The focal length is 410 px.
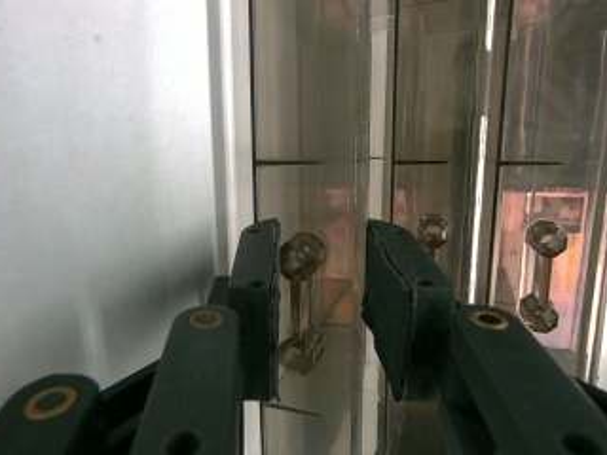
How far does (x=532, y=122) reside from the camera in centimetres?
13.3

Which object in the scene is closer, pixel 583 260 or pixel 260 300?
pixel 260 300

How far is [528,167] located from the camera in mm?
135

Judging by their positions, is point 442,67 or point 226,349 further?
point 442,67

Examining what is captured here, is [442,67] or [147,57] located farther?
[442,67]

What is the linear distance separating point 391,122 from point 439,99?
17mm

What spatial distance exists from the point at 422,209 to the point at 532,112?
0.045 metres

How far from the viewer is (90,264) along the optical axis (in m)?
0.073

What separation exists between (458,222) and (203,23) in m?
0.103

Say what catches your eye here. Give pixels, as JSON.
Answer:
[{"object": "clear drawer handle", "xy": [296, 300]}]

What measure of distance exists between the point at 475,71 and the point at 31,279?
13.6 centimetres

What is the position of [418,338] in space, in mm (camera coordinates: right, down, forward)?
(21, 20, 75)

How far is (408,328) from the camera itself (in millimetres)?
75

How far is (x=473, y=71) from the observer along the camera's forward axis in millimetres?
136

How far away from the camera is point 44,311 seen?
0.212ft

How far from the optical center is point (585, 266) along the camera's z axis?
0.134m

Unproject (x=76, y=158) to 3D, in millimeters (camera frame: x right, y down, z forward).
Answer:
(-39, -12, 69)

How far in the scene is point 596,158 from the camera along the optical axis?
0.421ft
